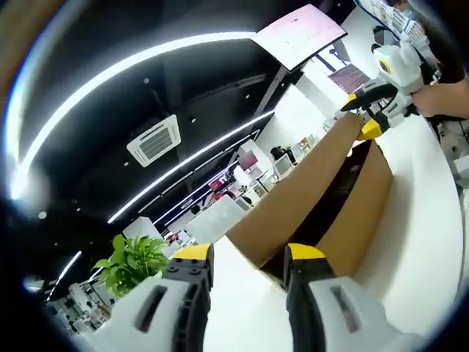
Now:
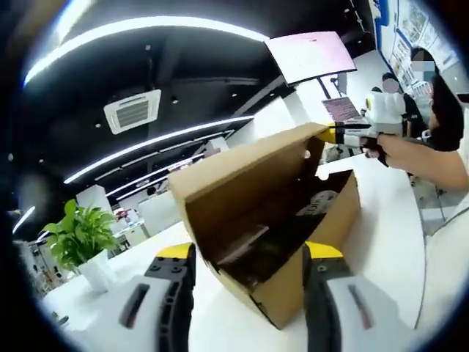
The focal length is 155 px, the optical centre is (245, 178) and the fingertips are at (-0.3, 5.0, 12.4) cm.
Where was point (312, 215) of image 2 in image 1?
[342, 194]
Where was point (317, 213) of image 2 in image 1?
[346, 192]
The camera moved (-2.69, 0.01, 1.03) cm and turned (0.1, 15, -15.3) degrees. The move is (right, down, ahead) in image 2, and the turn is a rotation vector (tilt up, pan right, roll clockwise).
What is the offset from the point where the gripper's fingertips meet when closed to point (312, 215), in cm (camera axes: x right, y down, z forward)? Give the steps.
Same point in image 1: (342, 194)
Lens distortion: too large to triangulate
Estimated depth ≈ 24.5 cm
Right of the camera ≈ 11.6 cm
Down from the camera ≈ 6.4 cm
Offset = (right, down, depth) − fingertips = (11.6, 6.4, 24.5) − (-0.3, 5.0, 12.4) = (11.9, 1.4, 12.1) cm
Between the fingers? no
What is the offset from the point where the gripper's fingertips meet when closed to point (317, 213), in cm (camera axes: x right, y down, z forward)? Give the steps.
Same point in image 1: (346, 192)
Lens distortion: too large to triangulate
Estimated depth ≈ 23.8 cm
Right of the camera ≈ 12.3 cm
Down from the camera ≈ 6.0 cm
Offset = (right, down, depth) − fingertips = (12.3, 6.0, 23.8) − (-0.3, 5.0, 12.4) = (12.6, 1.0, 11.4) cm
Between the fingers? no
